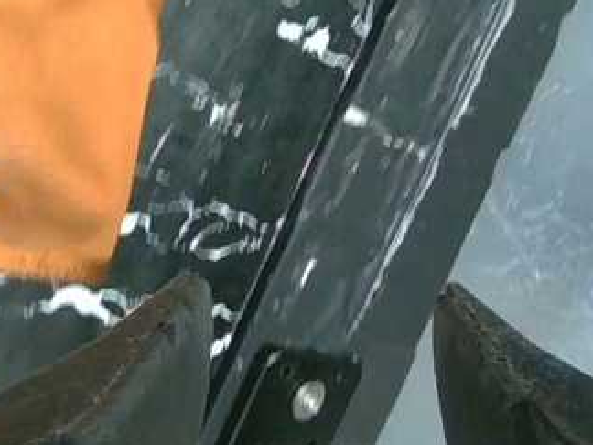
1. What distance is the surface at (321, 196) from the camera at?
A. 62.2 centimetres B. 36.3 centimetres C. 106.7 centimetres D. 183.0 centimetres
B.
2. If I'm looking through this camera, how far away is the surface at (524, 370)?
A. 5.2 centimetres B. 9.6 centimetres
B.
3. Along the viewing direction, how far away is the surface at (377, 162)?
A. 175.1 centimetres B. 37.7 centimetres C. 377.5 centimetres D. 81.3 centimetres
B.
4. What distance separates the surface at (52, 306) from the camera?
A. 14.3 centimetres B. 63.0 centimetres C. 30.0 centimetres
C.
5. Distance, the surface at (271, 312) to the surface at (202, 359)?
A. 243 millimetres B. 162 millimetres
A.
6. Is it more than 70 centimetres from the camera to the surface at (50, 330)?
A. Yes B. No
B.
